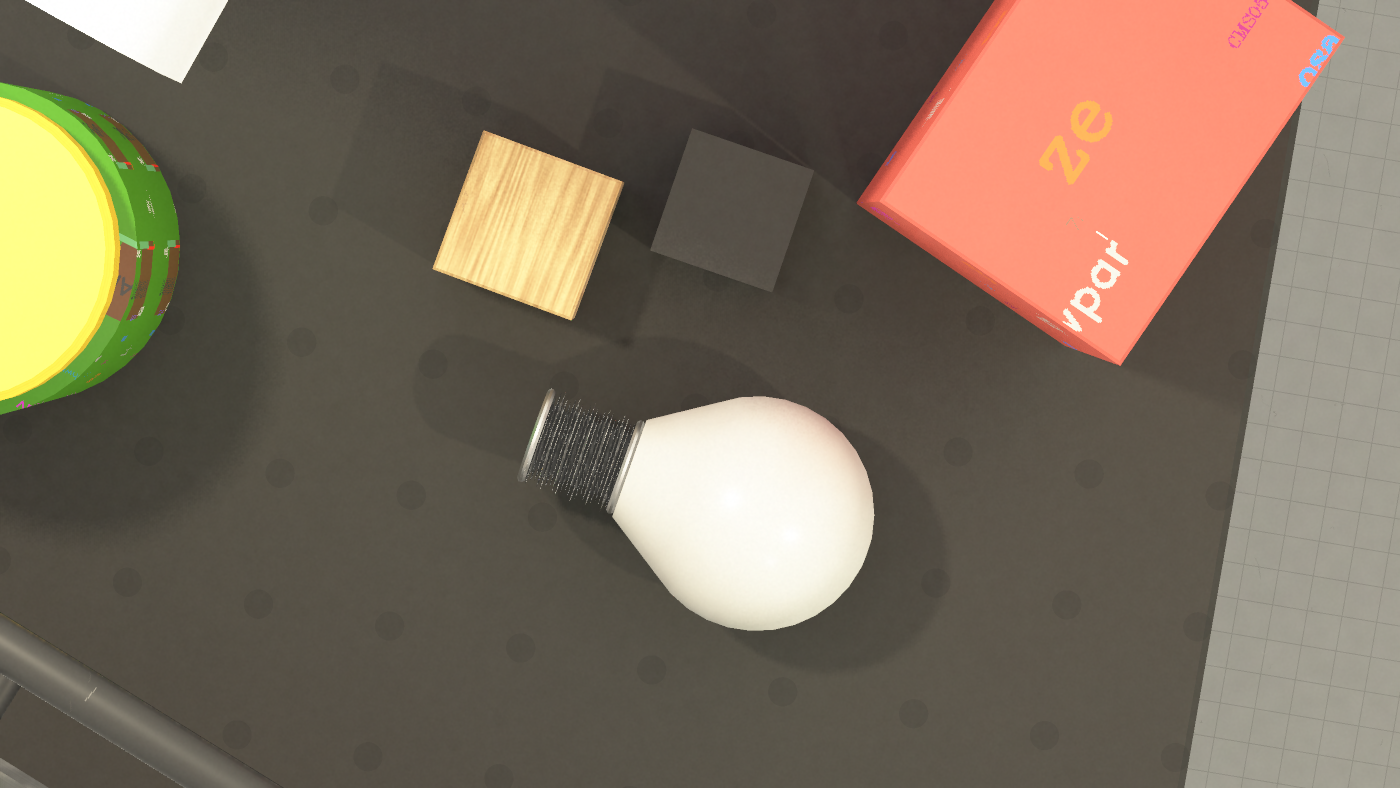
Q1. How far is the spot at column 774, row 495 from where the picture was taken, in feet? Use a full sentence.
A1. In this image, the depth of the spot at column 774, row 495 is roughly 4.1 ft.

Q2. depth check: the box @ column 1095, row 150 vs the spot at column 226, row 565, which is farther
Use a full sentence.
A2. Seen from the camera, of the box @ column 1095, row 150 and the spot at column 226, row 565 the further one is the spot at column 226, row 565.

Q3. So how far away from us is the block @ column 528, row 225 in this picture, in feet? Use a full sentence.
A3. The block @ column 528, row 225 lies at roughly 4.2 ft from the camera.

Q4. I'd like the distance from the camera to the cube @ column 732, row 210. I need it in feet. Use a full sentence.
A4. The camera's distance to the cube @ column 732, row 210 comes out to 4.2 ft.

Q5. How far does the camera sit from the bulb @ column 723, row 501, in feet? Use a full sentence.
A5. Seen from the camera, the bulb @ column 723, row 501 lies at a depth of 4.1 ft.

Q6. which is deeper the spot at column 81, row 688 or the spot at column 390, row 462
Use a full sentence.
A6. Measured from the camera, the farther of the spot at column 81, row 688 and the spot at column 390, row 462 is the spot at column 390, row 462.

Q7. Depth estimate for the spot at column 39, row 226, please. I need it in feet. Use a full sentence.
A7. The depth of the spot at column 39, row 226 is 3.9 ft.

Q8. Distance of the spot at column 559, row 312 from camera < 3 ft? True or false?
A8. false

